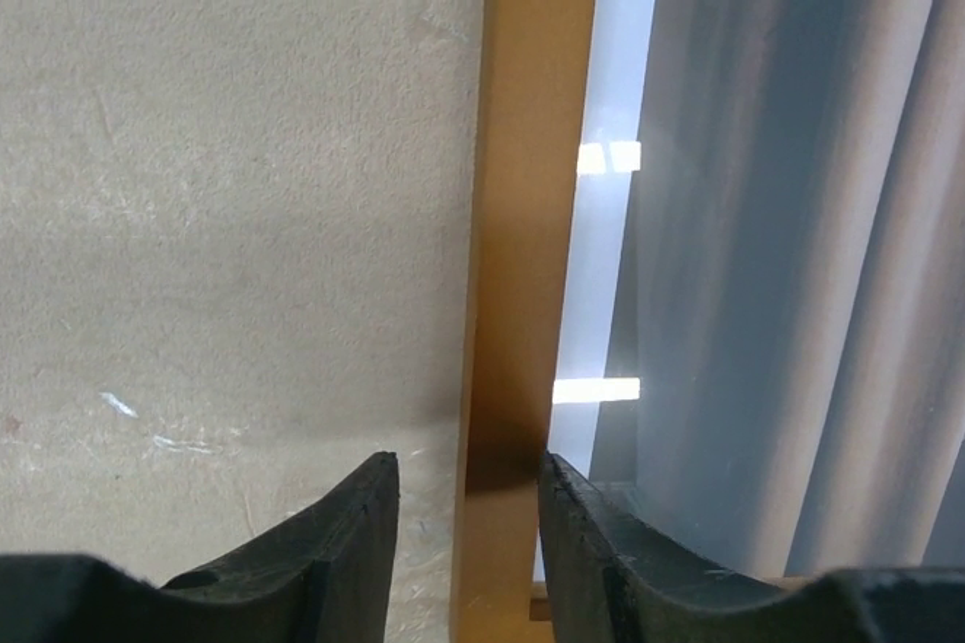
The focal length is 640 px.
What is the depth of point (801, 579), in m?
0.190
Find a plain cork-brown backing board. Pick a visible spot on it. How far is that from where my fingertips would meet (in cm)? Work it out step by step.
Where the fingertips would meet: at (467, 471), depth ≈ 14.8 cm
Plain cork-brown backing board: at (538, 29), depth ≈ 12.1 cm
Forward = object depth - fingertip depth = 12.1 - 14.8 = -2.7 cm
Right of the fingertips ≈ 1.4 cm
Down from the fingertips ≈ -8.9 cm
Total distance = √(forward² + right² + down²) = √((-2.7)² + 1.4² + (-8.9)²) = 9.4 cm
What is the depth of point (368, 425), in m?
0.167
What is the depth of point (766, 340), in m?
0.163
